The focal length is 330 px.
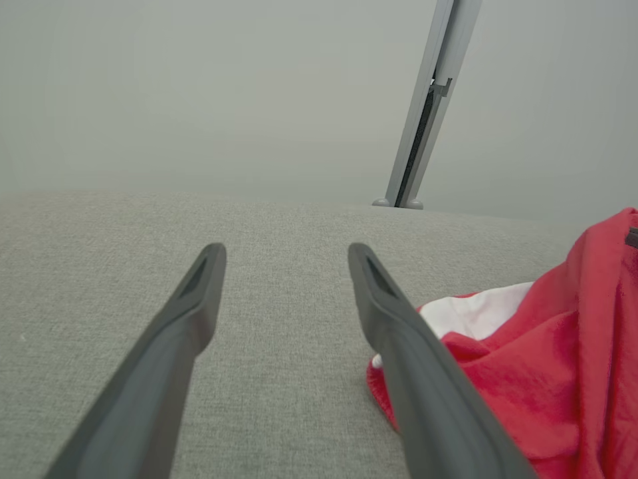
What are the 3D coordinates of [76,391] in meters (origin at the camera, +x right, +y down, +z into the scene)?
(-0.134, 0.084, 0.162)

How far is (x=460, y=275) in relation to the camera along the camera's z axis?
0.311 meters

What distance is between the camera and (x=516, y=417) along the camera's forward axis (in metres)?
0.191

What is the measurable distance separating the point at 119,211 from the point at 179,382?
1.124 ft

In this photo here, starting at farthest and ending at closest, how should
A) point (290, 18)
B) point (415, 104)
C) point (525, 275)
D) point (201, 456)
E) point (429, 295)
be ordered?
point (415, 104) > point (290, 18) > point (525, 275) > point (429, 295) > point (201, 456)

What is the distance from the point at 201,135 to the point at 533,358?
2.272 ft

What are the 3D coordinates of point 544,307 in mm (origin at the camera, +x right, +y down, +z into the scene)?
(182, 55, 265)

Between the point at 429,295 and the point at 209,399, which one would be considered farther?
the point at 429,295

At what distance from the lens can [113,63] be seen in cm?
60.4

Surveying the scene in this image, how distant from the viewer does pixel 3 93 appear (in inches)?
23.75

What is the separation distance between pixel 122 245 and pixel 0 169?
2.327 ft

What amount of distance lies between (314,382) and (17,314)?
0.206 metres

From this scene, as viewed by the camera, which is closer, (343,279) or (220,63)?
(343,279)

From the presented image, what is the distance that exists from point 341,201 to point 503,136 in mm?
389

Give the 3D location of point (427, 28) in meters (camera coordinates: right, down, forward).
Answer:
(0.204, -0.399, 0.626)

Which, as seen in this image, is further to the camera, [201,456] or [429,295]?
[429,295]

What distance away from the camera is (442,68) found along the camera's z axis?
67.5 cm

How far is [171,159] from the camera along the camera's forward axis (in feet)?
2.335

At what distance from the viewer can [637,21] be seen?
642 mm

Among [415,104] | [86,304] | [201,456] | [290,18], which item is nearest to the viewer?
[201,456]

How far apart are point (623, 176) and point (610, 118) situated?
0.174 metres

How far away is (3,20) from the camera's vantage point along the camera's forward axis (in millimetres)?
543

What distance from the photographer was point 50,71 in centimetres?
59.6
